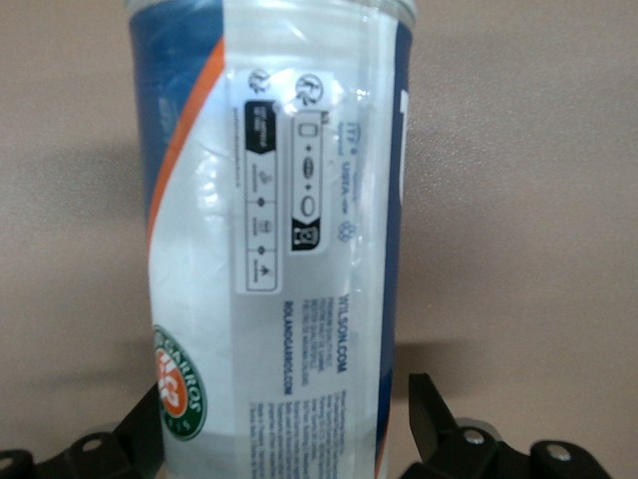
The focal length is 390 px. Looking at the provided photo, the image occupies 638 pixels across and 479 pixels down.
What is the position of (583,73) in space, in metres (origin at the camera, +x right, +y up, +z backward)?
(0.094, 0.060, -0.138)

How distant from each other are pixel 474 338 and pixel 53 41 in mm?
199

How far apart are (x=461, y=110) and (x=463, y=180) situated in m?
0.026

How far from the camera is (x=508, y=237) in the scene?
0.495 ft

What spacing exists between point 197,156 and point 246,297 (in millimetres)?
32

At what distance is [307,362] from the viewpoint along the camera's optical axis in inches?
3.59

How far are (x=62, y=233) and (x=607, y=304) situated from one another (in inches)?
8.81

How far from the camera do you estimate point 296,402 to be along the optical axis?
0.304 ft

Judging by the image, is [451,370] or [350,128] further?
[451,370]

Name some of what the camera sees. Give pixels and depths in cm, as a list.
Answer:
- can (280, 240): 8.4 cm

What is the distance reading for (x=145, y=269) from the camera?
0.158 metres

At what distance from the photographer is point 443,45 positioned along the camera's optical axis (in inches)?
5.40

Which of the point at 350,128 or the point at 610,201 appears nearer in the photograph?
the point at 350,128

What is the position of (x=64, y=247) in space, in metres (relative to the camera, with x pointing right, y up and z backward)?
(-0.105, -0.003, -0.157)

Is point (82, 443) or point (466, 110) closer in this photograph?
point (82, 443)

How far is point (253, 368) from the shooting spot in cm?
9.0

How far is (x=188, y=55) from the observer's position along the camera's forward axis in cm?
7.8

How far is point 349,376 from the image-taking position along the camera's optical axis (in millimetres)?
96
